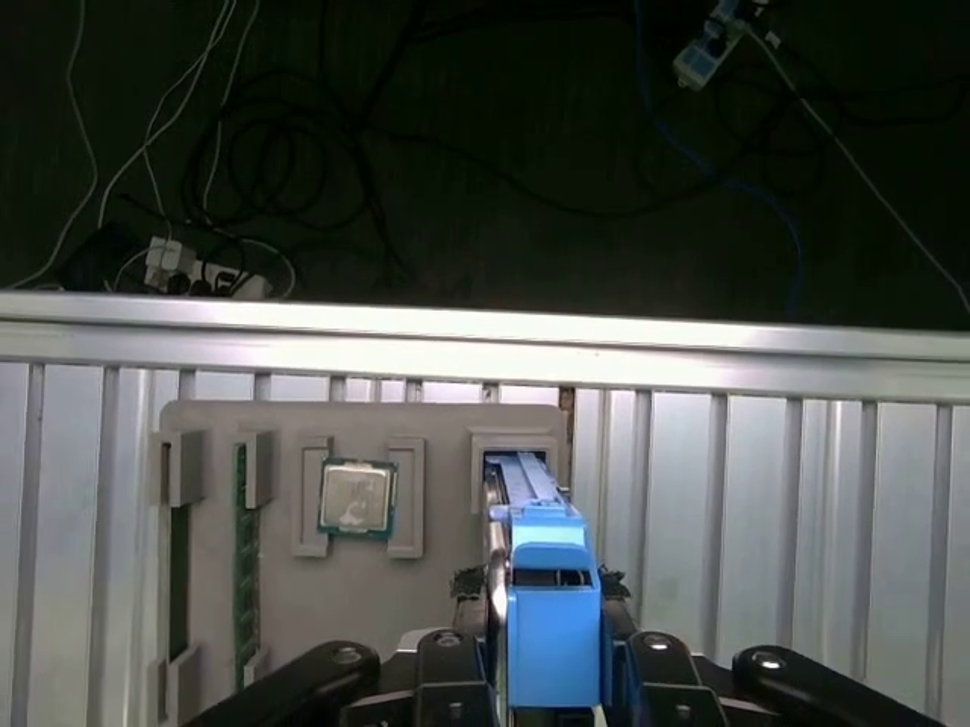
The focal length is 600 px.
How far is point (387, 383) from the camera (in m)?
0.31
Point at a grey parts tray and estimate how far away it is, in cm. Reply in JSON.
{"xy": [290, 429], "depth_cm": 30.1}
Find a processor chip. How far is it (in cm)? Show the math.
Position in the image: (359, 497)
Endpoints: (354, 536), (360, 460)
Span in the image = √((360 − 354)² + (536 − 460)²) = 76 px
Actual span ≈ 3.7 cm
Distance = focal length × actual span / span in the image = 600 × 3.7 / 76 = 29.2 cm
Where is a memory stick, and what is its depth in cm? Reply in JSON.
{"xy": [244, 562], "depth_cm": 28.4}
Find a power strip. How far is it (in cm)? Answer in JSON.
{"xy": [199, 271], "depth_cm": 111.0}
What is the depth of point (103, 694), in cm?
30.9
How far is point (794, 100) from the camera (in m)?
1.13
